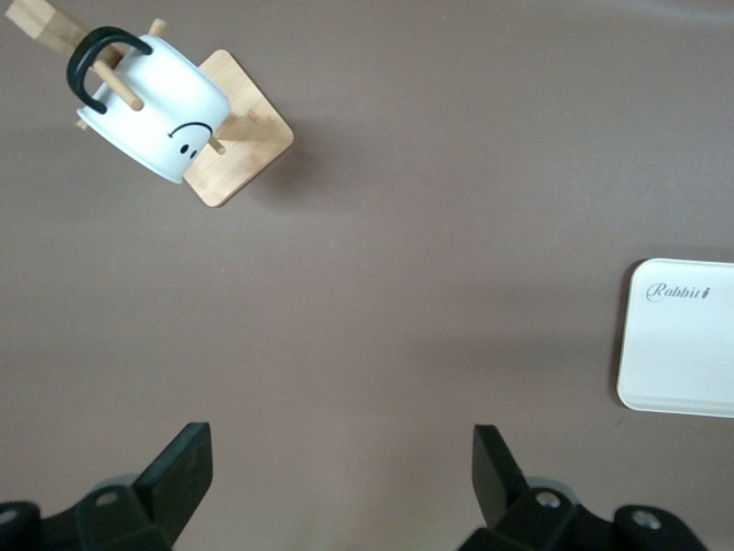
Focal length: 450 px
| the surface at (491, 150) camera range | 24.5 inches |
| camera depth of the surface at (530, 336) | 25.4 inches |
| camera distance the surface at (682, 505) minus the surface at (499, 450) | 20.9 inches |
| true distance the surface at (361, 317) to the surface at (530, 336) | 9.7 inches |
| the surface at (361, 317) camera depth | 25.7 inches |
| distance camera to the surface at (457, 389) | 25.9 inches |
